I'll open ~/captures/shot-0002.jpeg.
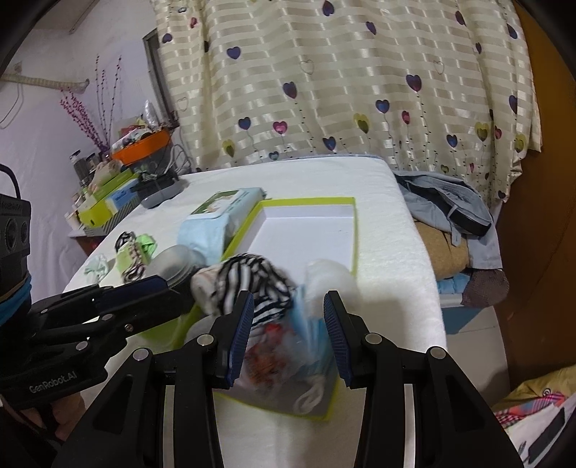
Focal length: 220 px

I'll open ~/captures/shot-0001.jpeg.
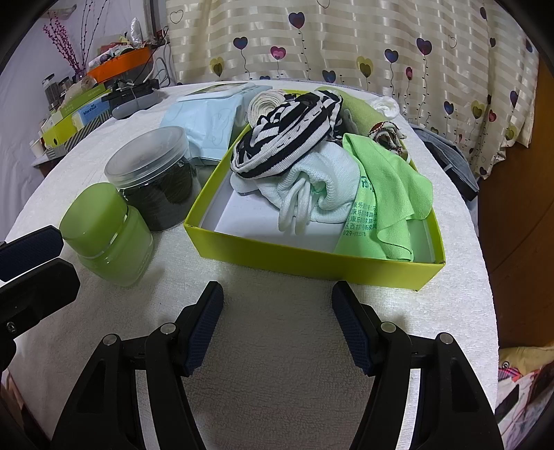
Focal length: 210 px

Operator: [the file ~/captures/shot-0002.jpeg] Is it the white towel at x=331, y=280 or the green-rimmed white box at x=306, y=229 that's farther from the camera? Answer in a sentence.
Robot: The green-rimmed white box is further away.
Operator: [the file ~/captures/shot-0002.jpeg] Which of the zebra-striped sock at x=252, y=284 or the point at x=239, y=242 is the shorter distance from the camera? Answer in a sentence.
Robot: The zebra-striped sock at x=252, y=284 is the nearer one.
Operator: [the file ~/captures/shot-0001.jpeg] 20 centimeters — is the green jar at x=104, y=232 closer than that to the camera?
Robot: Yes
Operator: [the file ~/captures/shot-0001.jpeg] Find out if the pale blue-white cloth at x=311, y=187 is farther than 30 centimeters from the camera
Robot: No
